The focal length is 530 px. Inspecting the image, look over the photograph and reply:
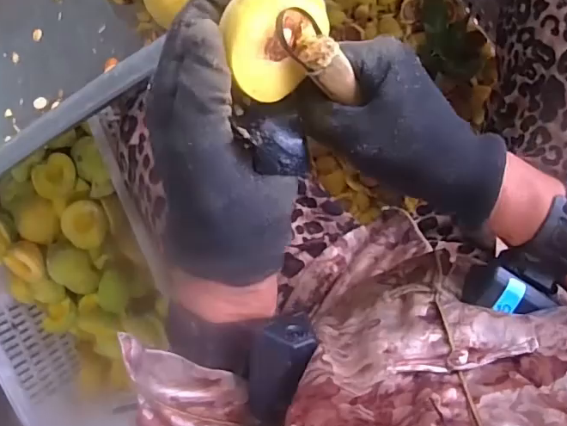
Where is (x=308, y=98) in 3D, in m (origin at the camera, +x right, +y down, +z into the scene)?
(0.015, -0.065, 0.299)

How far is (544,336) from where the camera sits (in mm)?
226

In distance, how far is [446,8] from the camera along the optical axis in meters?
0.61

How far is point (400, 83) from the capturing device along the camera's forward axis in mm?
272

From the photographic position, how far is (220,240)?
279 mm

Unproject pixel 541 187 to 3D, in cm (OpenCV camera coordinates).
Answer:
(14.3, -1.2, 26.8)

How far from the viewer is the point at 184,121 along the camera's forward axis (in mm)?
258

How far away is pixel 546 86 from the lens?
40.1cm

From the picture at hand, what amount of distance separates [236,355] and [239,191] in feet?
0.32

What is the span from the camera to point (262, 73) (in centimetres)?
27.4

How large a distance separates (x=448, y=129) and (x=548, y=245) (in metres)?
0.09

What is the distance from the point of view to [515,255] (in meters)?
0.29

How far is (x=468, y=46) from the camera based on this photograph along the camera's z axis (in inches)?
24.48

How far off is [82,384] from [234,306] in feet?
2.21

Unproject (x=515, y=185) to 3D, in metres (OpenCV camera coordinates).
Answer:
(0.126, -0.013, 0.266)
